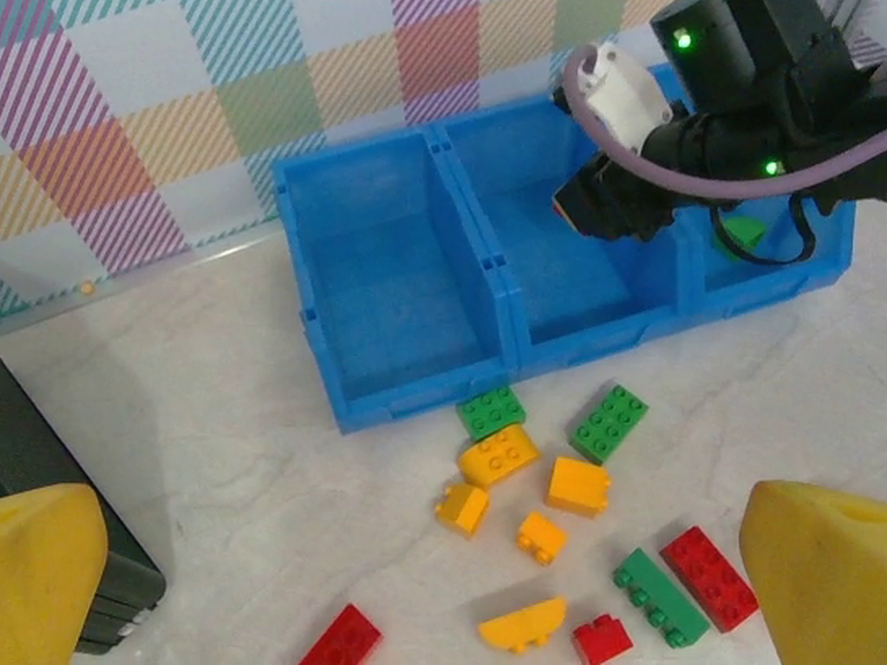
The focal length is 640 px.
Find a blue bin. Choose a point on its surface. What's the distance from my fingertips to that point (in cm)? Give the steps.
Where the fingertips would meet: at (421, 518), depth ≈ 9.3 cm
Blue bin: at (448, 290), depth ≈ 62.2 cm
Ahead = object depth − fingertip depth = 62.2 − 9.3 = 52.9 cm
Right of the fingertips ≈ 3.1 cm
Down from the fingertips ≈ -2.2 cm
Straight-line distance = √(ahead² + right² + down²) = √(52.9² + 3.1² + (-2.2)²) = 53.0 cm
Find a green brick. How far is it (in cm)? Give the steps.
Pixel: (492, 412)
Opposite edges: (464, 424), (518, 401)
Span in the image = √((518 − 464)² + (424 − 401)²) = 59 px
True span ≈ 4.9 cm
Distance from the camera = focal length × true span ÷ span in the image = 640 × 4.9 ÷ 59 = 53.2 cm
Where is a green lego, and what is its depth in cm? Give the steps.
Pixel: (664, 604)
Opposite edges: (646, 614), (676, 586)
Span in the image = √((676 − 646)² + (614 − 586)²) = 41 px
True span ≈ 2.9 cm
Distance from the camera = focal length × true span ÷ span in the image = 640 × 2.9 ÷ 41 = 45.3 cm
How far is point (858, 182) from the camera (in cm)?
29.4
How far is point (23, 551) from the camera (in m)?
0.076
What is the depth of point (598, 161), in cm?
43.5
